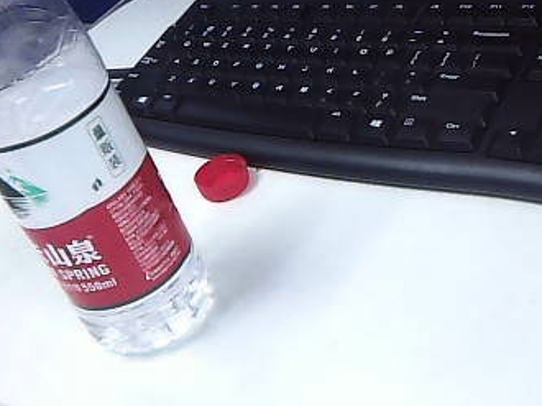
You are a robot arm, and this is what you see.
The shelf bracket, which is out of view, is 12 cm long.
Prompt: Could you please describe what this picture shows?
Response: A clear plastic bottle with a red and white label stands on a white surface near a small red cap and a black keyboard.

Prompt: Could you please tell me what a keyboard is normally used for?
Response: Typing on a computer

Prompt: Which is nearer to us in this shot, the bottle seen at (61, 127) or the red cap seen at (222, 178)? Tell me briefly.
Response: Going with the bottle.

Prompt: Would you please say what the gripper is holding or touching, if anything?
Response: No gripper is visible in the picture, so nothing can be seen being held or touched by one.

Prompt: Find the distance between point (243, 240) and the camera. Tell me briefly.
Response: 407 mm, roughly.

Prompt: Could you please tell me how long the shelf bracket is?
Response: The shelf bracket is 12 cm long.

